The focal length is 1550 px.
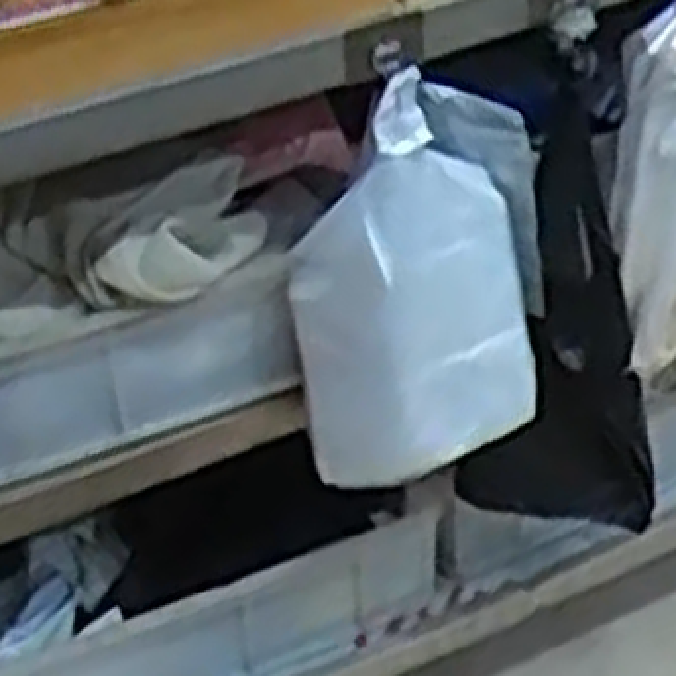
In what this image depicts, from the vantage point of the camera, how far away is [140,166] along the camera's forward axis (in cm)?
119.0

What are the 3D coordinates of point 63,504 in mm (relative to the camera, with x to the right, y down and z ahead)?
(-215, 130, 1203)

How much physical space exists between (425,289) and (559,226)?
0.472 ft

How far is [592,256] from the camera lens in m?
1.28

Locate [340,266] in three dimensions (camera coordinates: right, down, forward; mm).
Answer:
(2, -52, 1140)

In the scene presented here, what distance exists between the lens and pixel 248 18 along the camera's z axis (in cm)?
103.9

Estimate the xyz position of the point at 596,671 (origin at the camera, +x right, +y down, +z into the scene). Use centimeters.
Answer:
(27.4, 35.4, 166.0)

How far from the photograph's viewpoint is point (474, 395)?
1.23m

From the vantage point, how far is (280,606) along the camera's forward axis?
1.42 meters

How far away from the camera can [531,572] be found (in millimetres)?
1540

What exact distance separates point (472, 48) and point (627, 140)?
0.584 ft

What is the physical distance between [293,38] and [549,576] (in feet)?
2.30

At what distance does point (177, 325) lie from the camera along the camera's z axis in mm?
1166

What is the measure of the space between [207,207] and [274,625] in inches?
17.12

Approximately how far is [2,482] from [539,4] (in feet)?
1.76

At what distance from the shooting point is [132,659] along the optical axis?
4.456ft

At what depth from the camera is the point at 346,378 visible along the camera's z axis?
45.00 inches

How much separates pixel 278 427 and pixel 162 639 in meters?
0.24

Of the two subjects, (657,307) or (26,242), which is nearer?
(26,242)
